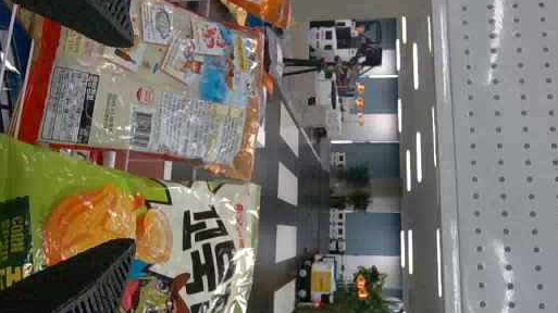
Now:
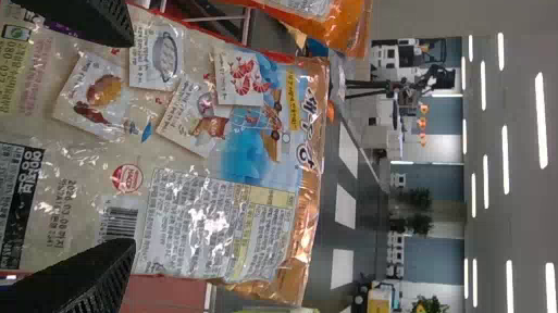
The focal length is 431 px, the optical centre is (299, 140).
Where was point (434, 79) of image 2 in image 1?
[364, 57]
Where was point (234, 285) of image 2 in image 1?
[208, 165]
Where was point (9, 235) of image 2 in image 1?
[82, 123]
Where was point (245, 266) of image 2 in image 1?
[215, 152]
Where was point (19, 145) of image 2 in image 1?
[85, 72]
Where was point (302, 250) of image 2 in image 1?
[250, 146]
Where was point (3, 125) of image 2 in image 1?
[76, 61]
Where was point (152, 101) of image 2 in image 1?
[157, 50]
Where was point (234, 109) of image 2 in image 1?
[205, 56]
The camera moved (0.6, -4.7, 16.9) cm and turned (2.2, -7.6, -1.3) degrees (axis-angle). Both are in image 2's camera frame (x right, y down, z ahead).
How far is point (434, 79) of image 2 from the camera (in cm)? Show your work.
Same point in image 1: (364, 57)
Lens distortion: small
Without the rotation = (364, 57) rotated by (-2.2, 7.6, 1.3) degrees = (425, 74)
Shift in x = 425 - 434 = -9 px, too small to triangulate
Depth by eye ≈ 207.2 cm
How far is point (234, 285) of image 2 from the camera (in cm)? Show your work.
Same point in image 1: (208, 165)
Lens distortion: small
Without the rotation = (208, 165) rotated by (-2.2, 7.6, 1.3) degrees = (266, 180)
Shift in y = 180 - 285 = -105 px
Pixels from centre = 180 - 140 = 40 px
Depth = (focal length * move down - pixels from centre * move ahead) / shift = (431 * (-4.7) - 40 * 16.9) / (-105) = (-2025.7 - 676) / (-105) = -2701.7 / (-105) = 25.7 cm
